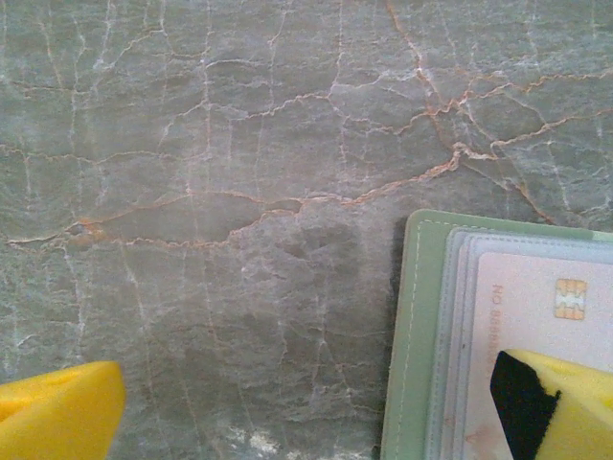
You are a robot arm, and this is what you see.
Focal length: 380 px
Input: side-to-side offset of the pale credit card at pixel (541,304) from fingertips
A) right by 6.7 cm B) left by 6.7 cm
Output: A
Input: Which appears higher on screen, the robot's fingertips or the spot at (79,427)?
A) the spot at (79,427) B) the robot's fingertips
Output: B
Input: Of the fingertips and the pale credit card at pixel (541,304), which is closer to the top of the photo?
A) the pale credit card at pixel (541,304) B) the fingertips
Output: A
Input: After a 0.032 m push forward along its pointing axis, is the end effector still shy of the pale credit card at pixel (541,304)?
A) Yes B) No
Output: B
